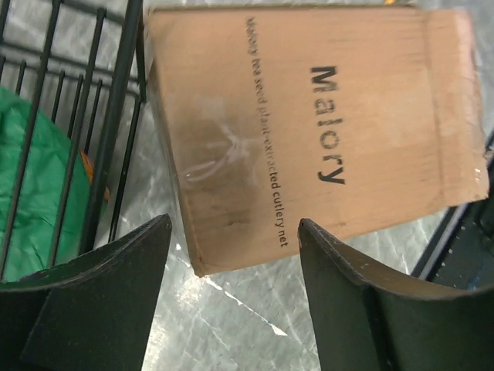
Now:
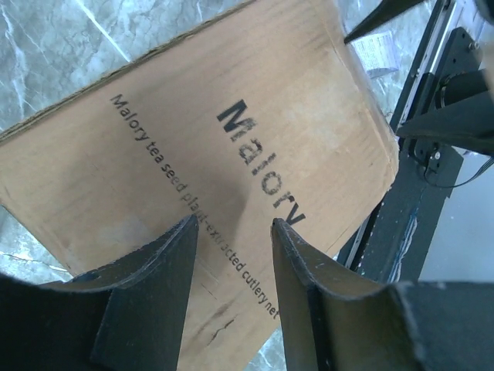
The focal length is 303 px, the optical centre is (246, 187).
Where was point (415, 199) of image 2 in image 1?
[476, 268]
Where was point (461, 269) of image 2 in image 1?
out of view
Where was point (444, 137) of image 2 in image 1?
out of view
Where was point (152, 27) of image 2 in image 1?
hidden
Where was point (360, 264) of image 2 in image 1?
hidden
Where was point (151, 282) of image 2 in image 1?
on the gripper
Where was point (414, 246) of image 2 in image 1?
hidden
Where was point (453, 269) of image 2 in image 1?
out of view
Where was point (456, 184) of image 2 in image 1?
out of view
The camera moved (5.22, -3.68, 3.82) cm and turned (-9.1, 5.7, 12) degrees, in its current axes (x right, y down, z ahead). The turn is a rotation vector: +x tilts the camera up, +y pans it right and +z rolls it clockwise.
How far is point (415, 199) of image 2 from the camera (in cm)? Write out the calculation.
Same point in image 1: (476, 268)
Lens distortion: small
With the camera's turn undone = (476, 268) rotated by (9.1, -5.7, -12) degrees = (434, 173)
Disparity in y = 173 − 199 = -26 px
Pixels from centre = 173 − 187 = -14 px
Depth = (focal length × move down − pixels from centre × move ahead) ÷ disparity = (303 × (-3.68) − (-14) × 3.82) ÷ (-26) = (-1115.04 − (-53.48)) ÷ (-26) = -1061.56 ÷ (-26) = 40.8 cm
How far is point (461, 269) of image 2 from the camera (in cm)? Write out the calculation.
Same point in image 1: out of view, so can't triangulate
Depth by eye ≈ 46.6 cm
